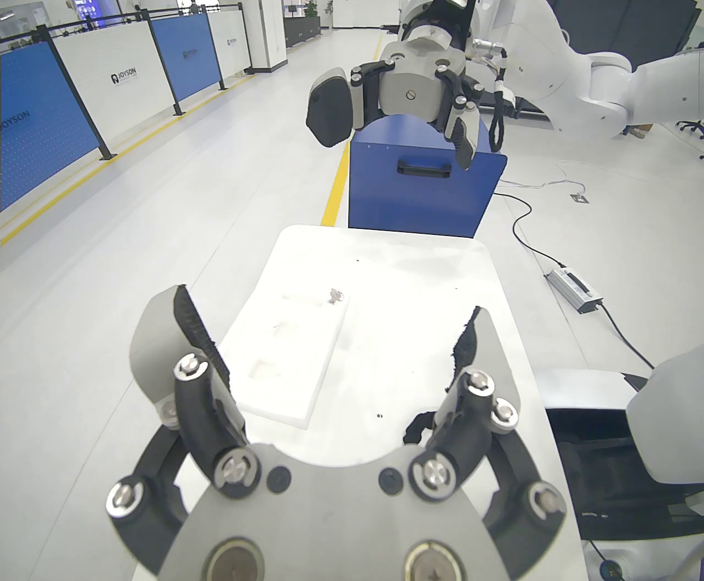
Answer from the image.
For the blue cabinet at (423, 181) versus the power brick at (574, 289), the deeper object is the power brick.
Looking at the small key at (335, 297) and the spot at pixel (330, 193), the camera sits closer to the small key at (335, 297).
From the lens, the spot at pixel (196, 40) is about 3.59 metres away.
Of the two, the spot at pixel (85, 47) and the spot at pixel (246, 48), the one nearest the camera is the spot at pixel (85, 47).
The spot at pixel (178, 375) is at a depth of 0.08 metres.
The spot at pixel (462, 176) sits 0.70 metres from the camera.
